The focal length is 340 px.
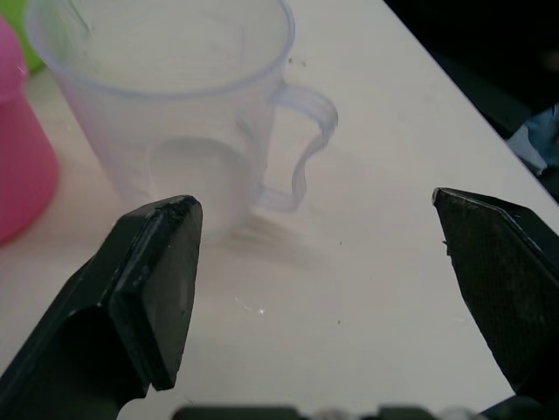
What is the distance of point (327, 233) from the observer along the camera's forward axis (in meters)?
0.185

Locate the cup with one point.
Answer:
[175,105]

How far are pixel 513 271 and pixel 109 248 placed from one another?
0.077 m

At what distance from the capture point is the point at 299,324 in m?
0.159

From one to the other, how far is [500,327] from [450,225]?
0.102ft

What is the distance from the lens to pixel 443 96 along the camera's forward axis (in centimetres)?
27.0

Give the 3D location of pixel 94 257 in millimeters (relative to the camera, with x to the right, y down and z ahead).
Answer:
(-34, 9, 62)

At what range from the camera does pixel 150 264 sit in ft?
0.200

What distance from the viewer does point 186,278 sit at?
80 millimetres

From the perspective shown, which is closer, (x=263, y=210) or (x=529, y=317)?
(x=529, y=317)

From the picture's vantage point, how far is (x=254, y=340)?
0.153m

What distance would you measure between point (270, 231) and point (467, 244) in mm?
110

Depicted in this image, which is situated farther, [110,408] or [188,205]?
[188,205]

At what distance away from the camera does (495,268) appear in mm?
71

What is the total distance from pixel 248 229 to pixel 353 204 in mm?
62

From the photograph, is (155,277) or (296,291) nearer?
(155,277)

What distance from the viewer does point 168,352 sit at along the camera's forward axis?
0.217 ft

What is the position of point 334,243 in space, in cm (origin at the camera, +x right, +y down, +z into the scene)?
(2.9, 1.9, 18.2)
